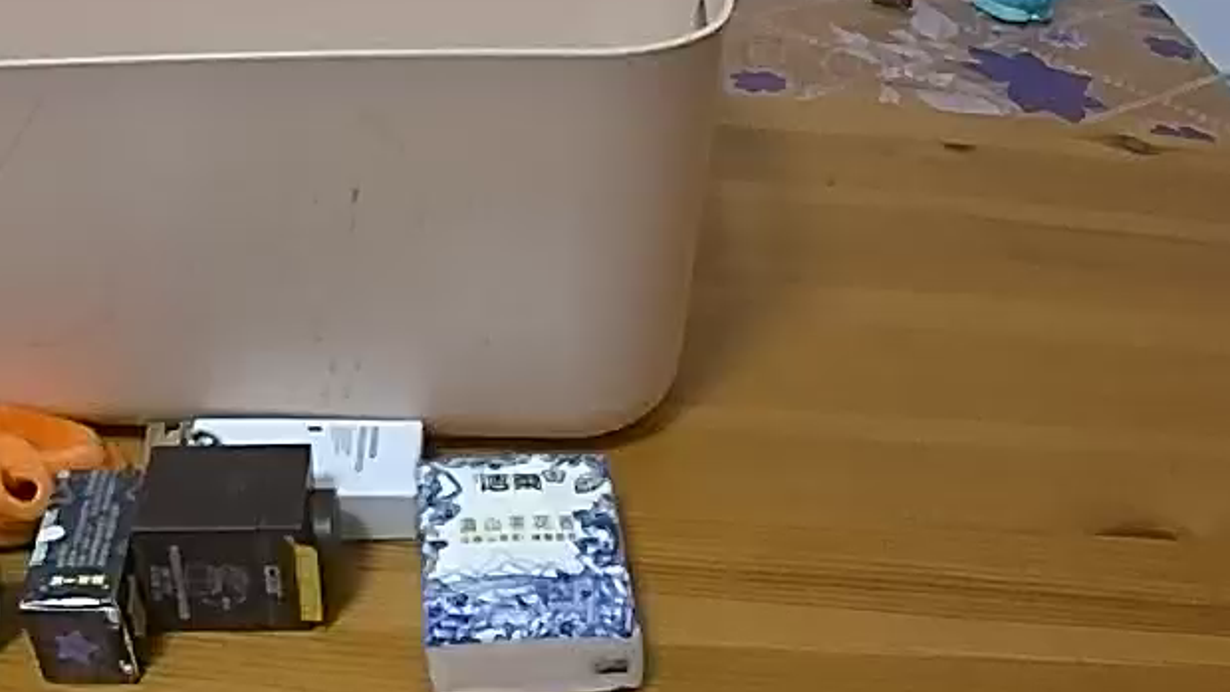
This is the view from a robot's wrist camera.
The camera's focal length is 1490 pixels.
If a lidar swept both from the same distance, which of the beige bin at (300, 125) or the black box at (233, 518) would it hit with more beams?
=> the beige bin
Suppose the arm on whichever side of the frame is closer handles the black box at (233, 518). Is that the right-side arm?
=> no
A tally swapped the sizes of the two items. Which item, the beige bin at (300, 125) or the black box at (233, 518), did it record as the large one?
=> the black box
